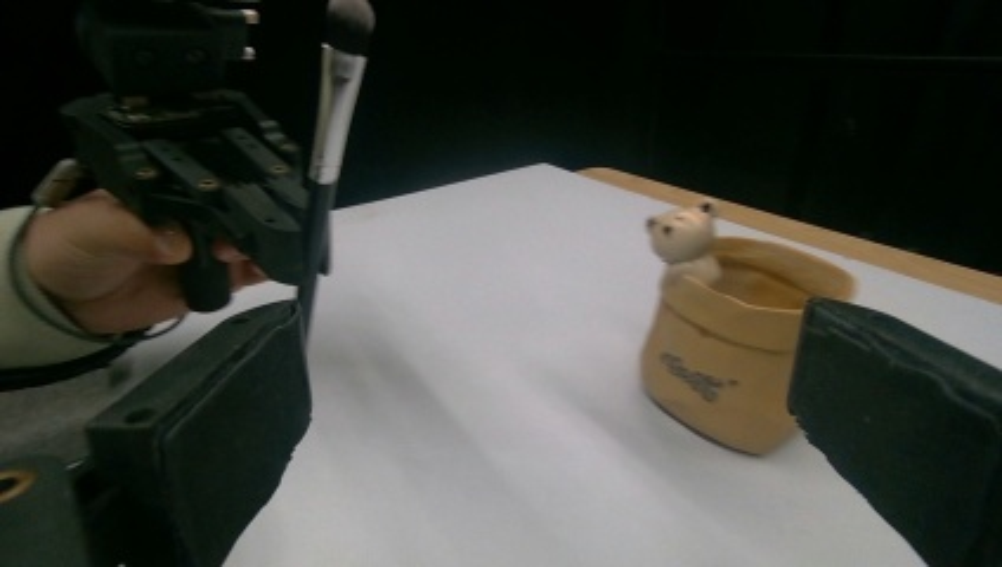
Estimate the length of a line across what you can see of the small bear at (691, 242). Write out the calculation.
Real size ≈ 2.5 cm
Opposite edges: (654, 246), (713, 241)
Size in the image = √((713 − 654)² + (246 − 241)²) = 59 px
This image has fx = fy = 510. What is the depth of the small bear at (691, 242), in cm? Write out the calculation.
Distance = focal length × real size / size in the image = 510 × 2.5 / 59 = 21.6 cm
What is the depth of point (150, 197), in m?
0.19
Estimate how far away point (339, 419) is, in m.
0.27
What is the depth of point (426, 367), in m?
0.30
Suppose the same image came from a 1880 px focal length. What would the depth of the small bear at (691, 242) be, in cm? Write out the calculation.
Distance = focal length × real size / size in the image = 1880 × 2.5 / 59 = 79.7 cm
